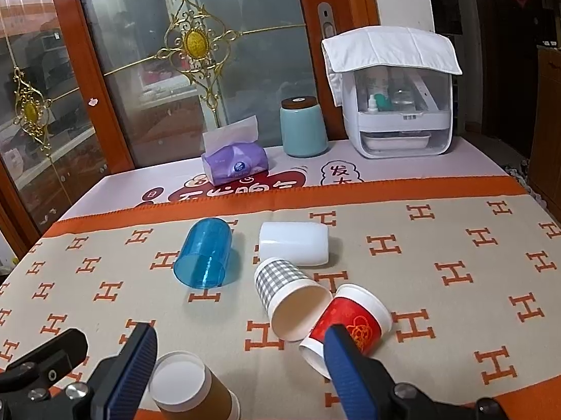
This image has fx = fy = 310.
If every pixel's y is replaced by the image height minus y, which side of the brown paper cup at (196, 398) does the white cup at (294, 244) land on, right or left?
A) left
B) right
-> B) right
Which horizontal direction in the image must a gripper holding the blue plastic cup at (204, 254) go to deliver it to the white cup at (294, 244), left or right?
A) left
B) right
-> B) right
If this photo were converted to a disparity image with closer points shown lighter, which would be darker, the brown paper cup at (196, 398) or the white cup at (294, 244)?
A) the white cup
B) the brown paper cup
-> A) the white cup
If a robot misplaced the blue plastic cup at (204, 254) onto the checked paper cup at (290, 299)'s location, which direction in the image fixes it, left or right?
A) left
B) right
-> A) left
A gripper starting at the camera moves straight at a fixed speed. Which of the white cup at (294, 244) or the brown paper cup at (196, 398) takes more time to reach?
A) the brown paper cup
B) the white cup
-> B) the white cup
